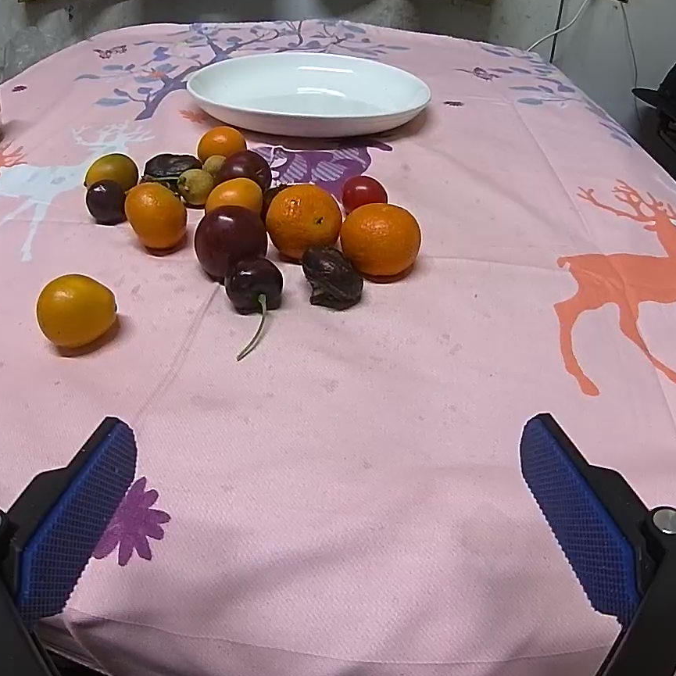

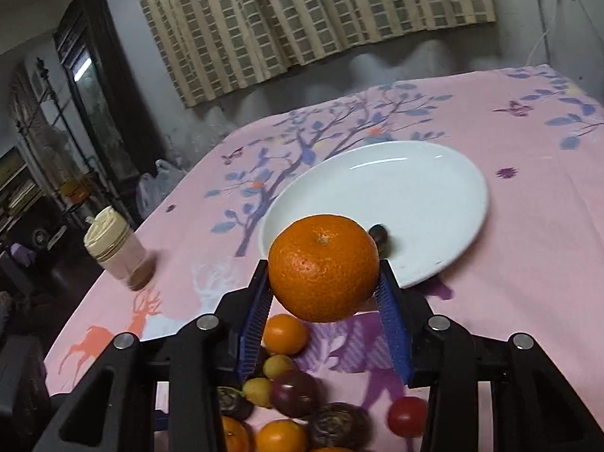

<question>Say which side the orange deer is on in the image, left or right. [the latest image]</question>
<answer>Left</answer>
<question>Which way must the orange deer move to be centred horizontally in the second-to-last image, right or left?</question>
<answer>Left</answer>
